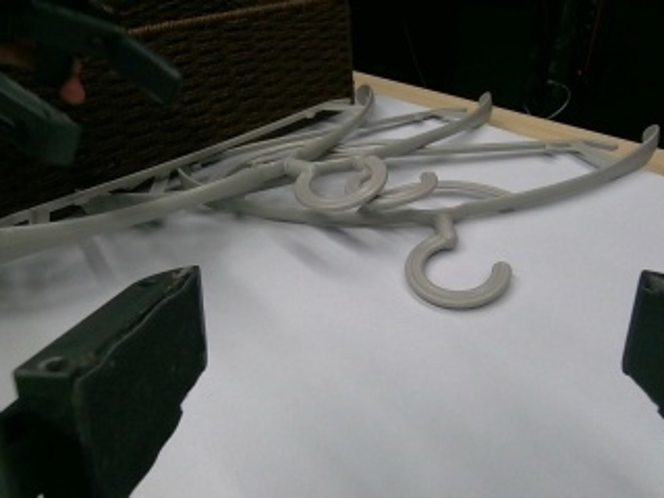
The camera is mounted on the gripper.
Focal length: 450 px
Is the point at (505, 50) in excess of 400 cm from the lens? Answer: No.
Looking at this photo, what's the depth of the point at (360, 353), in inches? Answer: It's roughly 9.7 in from the lens.
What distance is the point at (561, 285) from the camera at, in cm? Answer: Depth: 26.4 cm.
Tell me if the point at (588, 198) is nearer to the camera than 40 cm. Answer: Yes.
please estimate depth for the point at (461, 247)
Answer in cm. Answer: Its depth is about 30.4 cm.
